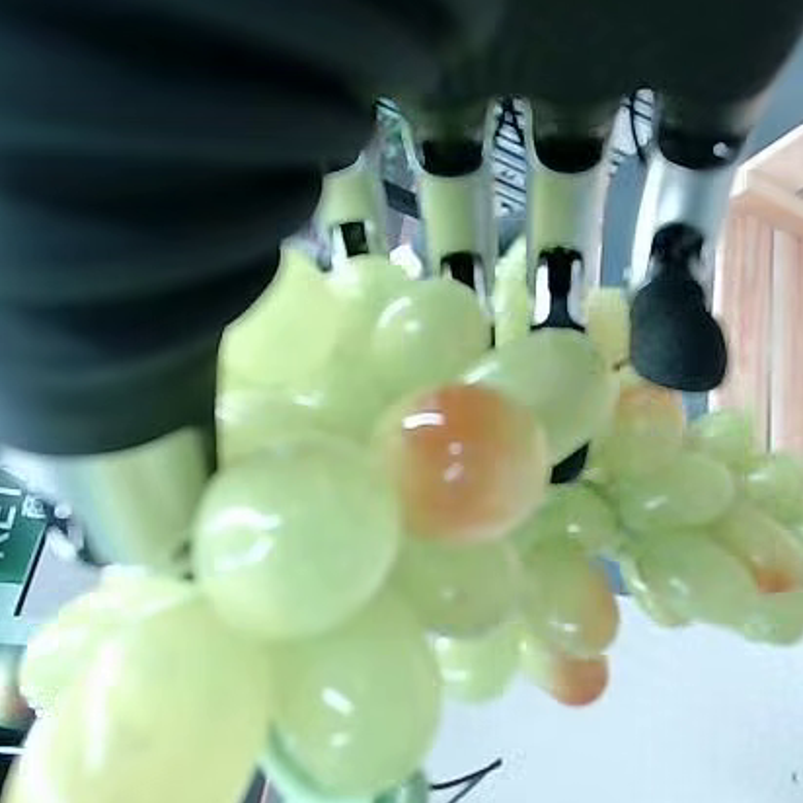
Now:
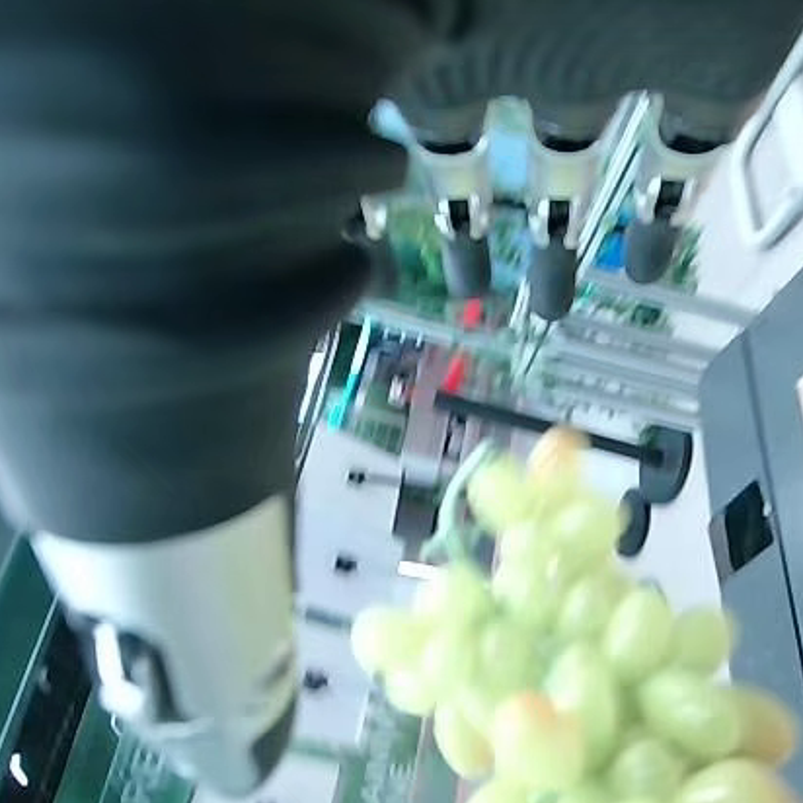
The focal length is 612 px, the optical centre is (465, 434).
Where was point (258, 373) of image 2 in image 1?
on the gripper
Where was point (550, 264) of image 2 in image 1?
moved
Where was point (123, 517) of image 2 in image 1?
on the gripper
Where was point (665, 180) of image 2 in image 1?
moved
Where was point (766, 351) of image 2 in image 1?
hidden
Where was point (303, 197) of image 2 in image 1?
on the gripper
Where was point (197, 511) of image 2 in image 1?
on the gripper
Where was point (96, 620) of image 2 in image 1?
on the gripper
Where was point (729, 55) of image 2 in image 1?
on the gripper
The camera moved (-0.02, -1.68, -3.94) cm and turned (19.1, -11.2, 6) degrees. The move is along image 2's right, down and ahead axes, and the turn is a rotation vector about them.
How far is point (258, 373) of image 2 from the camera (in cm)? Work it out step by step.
Same point in image 1: it moves with the camera, so can't triangulate
Estimated depth ≈ 6.8 cm
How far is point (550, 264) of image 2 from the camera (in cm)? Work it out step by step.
Same point in image 1: it moved, so can't triangulate
Estimated depth ≈ 15.2 cm
